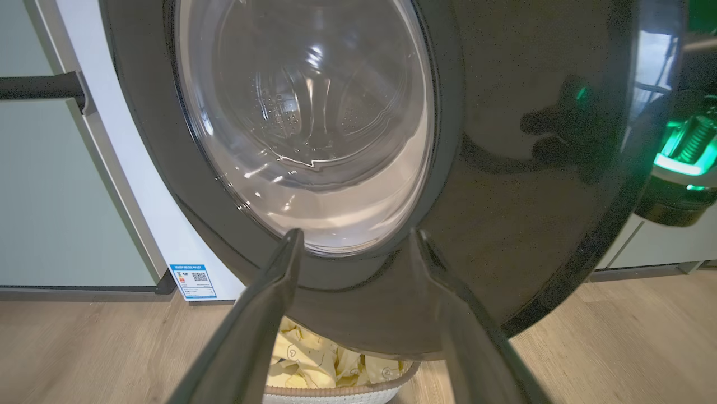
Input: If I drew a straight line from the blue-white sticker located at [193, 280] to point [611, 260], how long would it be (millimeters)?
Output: 988
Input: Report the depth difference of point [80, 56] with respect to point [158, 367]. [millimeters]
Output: -191
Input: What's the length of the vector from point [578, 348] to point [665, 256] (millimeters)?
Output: 399
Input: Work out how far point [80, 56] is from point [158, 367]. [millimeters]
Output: 540
